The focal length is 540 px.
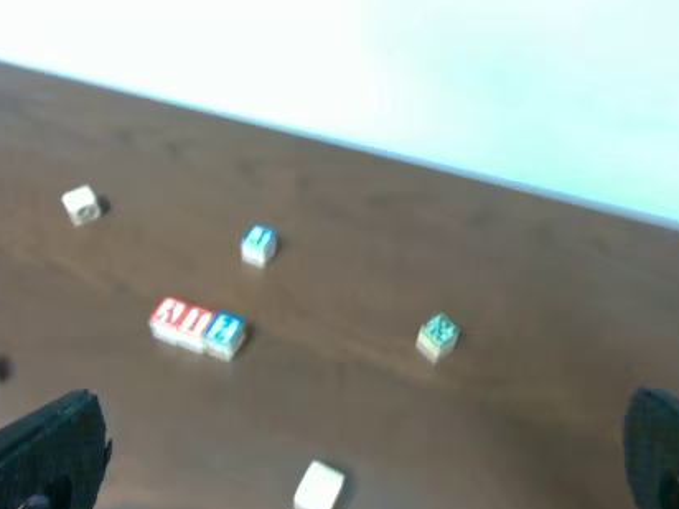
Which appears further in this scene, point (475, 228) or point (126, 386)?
point (475, 228)

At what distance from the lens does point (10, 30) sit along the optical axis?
898 mm

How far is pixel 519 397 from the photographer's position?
0.544 m

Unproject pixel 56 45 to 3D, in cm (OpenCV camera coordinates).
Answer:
(-47.0, -34.9, 88.7)

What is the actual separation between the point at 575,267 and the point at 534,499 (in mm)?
301

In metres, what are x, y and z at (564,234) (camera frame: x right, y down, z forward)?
(0.300, -0.027, 0.701)

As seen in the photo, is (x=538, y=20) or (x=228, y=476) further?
(x=538, y=20)

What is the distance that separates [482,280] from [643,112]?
0.973 ft

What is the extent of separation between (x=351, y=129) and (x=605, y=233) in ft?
1.277

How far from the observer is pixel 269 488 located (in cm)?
47.7

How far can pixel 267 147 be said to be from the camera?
2.601 feet

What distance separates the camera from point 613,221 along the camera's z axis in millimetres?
722

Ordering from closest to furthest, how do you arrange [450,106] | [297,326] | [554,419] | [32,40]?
[554,419], [297,326], [450,106], [32,40]

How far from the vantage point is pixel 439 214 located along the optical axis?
2.351 feet

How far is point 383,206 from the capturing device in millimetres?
721

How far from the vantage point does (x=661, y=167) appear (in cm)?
68.7

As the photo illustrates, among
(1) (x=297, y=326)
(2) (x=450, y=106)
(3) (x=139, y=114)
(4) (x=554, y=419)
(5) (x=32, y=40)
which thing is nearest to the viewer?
(4) (x=554, y=419)

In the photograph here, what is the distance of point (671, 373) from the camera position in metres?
0.569

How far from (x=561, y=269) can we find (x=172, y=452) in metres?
0.487

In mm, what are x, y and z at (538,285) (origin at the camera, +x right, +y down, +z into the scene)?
(241, 38, 643)

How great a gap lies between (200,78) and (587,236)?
62.0cm

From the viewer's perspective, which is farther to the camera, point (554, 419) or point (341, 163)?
point (341, 163)

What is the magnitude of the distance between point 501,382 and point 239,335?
0.903 ft
